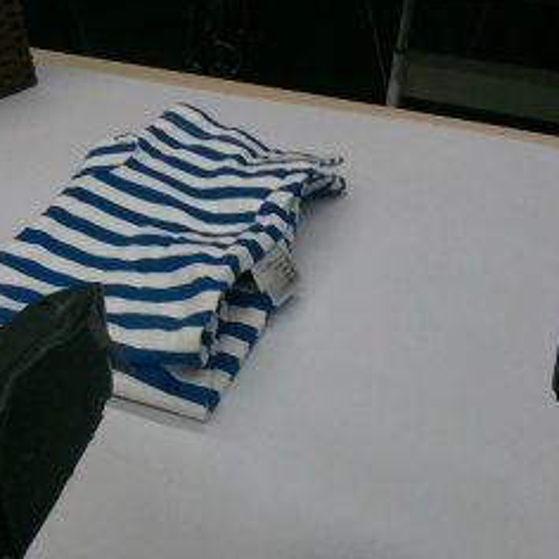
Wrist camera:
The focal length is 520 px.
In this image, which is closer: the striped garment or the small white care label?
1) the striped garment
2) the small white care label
2
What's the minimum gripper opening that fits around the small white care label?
0.9 in
